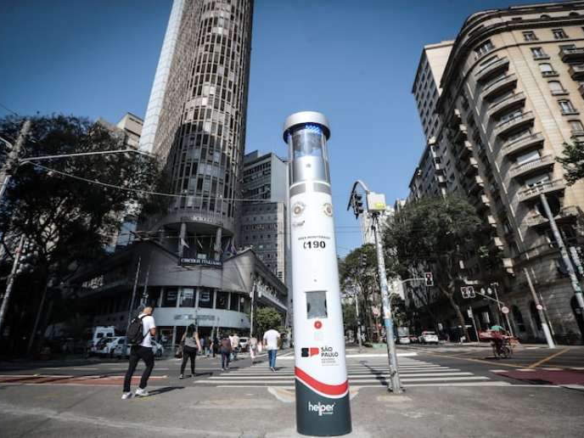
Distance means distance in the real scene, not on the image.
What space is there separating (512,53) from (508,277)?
26.0 m

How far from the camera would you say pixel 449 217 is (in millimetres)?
33342

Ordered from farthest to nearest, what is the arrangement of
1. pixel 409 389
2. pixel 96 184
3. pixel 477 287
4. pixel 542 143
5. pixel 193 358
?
pixel 477 287, pixel 542 143, pixel 96 184, pixel 193 358, pixel 409 389

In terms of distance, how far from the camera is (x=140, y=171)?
30.8 meters

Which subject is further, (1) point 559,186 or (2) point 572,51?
(2) point 572,51

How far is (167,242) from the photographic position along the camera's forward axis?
145 ft

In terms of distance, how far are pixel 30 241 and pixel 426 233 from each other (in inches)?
1625

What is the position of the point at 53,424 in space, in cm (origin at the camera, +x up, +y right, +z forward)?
(-294, -341, 426)

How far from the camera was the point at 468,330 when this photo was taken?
143 ft

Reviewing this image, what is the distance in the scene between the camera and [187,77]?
52.7 meters

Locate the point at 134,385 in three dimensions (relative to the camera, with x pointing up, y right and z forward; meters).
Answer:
(-4.70, -4.44, 8.39)

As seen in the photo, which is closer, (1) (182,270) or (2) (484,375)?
(2) (484,375)

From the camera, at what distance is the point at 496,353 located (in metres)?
15.4

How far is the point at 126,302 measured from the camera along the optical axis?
4385 centimetres

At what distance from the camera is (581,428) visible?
12.9 feet

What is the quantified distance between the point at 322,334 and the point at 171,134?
57.0 meters

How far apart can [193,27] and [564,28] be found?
5916cm

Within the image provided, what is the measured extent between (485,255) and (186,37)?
69.2 metres

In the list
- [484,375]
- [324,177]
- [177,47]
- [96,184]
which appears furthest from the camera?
[177,47]

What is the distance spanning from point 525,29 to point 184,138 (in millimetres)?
47565

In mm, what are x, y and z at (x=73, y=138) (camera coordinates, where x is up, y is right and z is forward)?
(6555, -17892, 24396)

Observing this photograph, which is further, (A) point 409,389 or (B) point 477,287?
(B) point 477,287

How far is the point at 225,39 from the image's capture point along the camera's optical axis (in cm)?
5420
